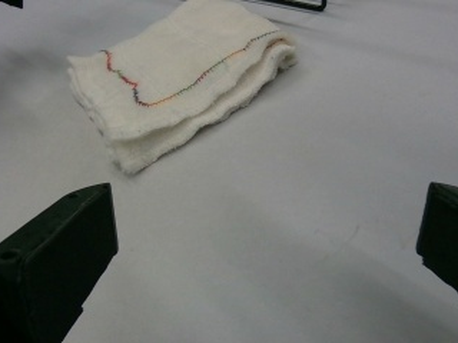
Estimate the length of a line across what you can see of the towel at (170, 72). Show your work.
True span ≈ 14.4 cm
Edges: (92, 121), (262, 17)
Span in the image = √((262 - 92)² + (121 - 17)²) = 199 px
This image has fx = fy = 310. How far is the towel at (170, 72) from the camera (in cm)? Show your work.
Distance from the camera = focal length × true span / span in the image = 310 × 14.4 / 199 = 22.4 cm
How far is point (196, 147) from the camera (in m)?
0.189
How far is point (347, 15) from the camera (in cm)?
24.0
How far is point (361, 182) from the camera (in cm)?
14.9
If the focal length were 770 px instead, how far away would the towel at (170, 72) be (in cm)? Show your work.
Distance from the camera = focal length × true span / span in the image = 770 × 14.4 / 199 = 55.7 cm
